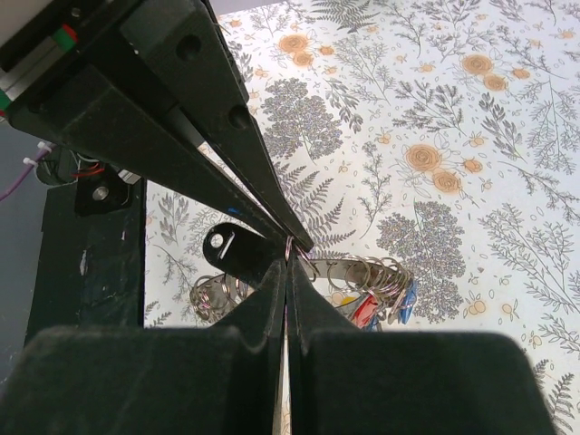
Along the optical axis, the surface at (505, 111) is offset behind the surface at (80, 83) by 34.4 centimeters.
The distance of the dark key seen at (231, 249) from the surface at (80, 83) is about 8.8 centimeters.
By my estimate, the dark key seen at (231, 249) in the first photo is 16.1 centimeters from the camera.
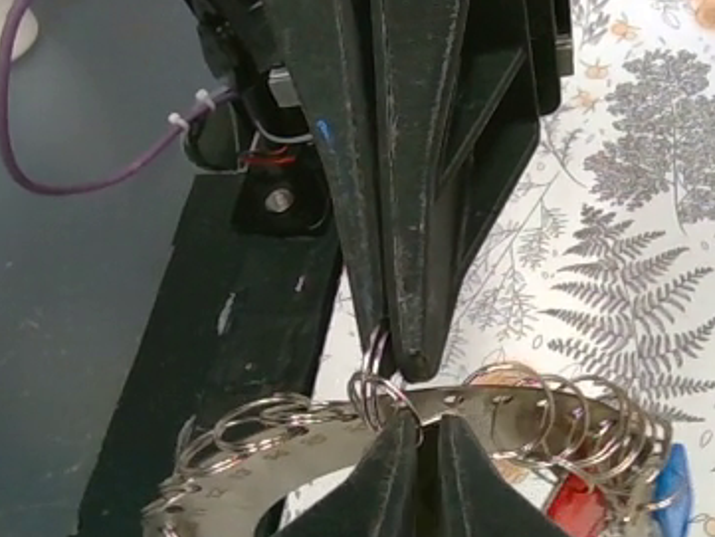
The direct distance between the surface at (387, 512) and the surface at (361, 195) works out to 7.2 centimeters.
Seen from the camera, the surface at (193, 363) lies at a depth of 49.5 centimeters.
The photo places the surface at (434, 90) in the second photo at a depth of 14.6 centimeters.
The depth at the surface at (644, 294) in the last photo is 43.6 centimeters.
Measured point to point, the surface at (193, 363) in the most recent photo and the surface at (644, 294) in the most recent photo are 27.8 centimeters apart.
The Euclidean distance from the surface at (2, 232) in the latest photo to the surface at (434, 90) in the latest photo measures 55.0 centimeters.
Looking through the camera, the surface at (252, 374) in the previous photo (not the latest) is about 4.8 centimeters away.
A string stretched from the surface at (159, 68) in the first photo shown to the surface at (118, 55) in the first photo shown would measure 1.3 centimeters.
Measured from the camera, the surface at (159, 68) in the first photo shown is 9.8 centimeters away.
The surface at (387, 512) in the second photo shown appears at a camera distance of 9.4 centimeters.
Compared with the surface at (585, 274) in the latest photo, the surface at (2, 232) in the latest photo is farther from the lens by 16.4 centimeters.
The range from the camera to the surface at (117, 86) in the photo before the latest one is 9.8 centimeters.
